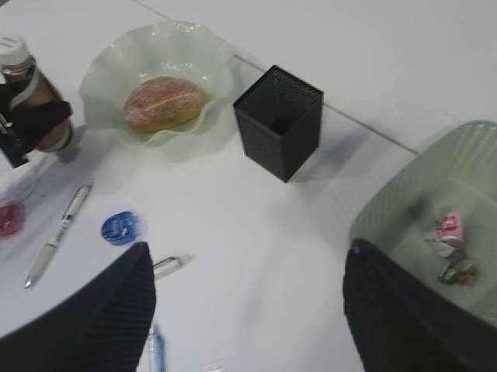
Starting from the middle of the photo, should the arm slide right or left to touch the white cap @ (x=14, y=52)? Left
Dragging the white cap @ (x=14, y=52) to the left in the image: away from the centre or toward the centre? Away from the centre
